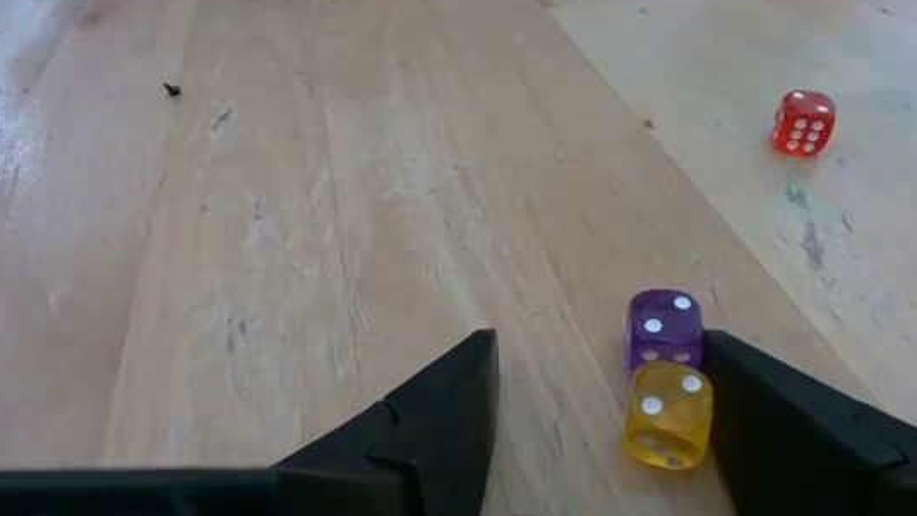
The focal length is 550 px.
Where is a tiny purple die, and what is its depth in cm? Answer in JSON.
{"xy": [665, 326], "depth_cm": 10.1}
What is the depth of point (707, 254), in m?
0.130
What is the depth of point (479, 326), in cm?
11.6
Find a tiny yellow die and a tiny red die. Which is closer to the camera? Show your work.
Tiny yellow die: at (671, 415), depth ≈ 8.9 cm
Tiny red die: at (803, 124), depth ≈ 15.0 cm
Depths: 8.9 < 15.0
Closer: tiny yellow die
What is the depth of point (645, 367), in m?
0.095
